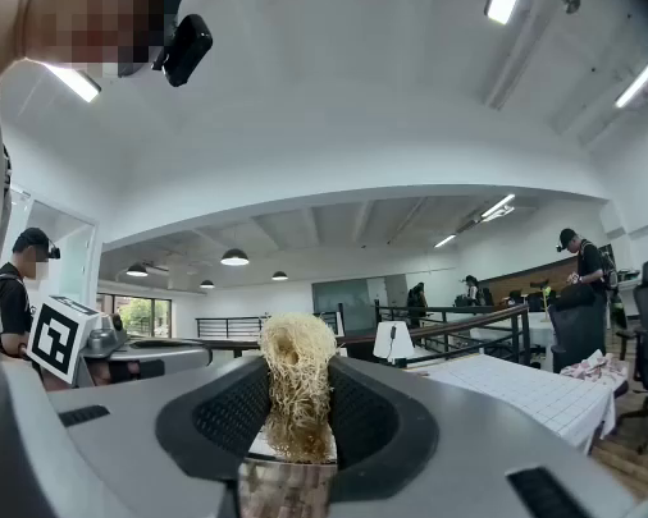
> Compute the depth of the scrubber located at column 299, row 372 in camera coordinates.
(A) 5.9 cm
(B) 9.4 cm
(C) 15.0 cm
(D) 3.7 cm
B
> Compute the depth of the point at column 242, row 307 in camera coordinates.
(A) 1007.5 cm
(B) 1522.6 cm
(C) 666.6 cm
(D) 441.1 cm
D
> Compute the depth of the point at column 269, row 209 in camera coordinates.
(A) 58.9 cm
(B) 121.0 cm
B
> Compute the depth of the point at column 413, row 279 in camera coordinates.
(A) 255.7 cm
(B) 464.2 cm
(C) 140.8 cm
B
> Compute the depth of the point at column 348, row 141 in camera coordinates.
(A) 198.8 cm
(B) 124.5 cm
B
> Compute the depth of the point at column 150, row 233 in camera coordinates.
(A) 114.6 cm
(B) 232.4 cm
A
